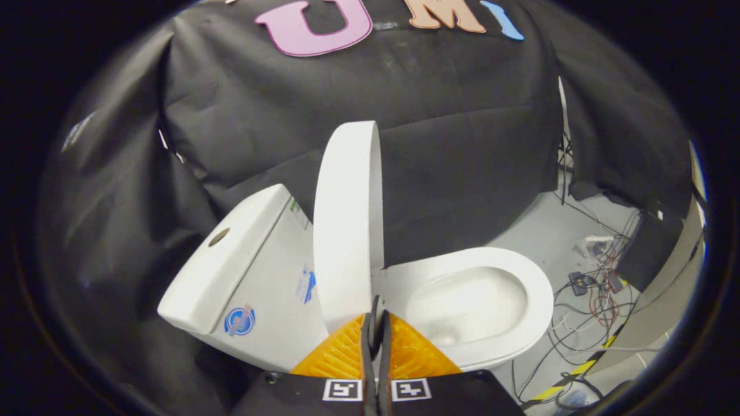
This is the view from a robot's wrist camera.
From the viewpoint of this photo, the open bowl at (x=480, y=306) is 46 centimetres away.
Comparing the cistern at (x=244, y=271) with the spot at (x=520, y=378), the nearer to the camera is the cistern at (x=244, y=271).
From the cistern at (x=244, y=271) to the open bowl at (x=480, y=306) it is 51 centimetres.
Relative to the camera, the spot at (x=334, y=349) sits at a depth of 9 centimetres.
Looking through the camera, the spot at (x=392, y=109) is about 58 centimetres away.
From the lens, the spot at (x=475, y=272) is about 46 centimetres away.
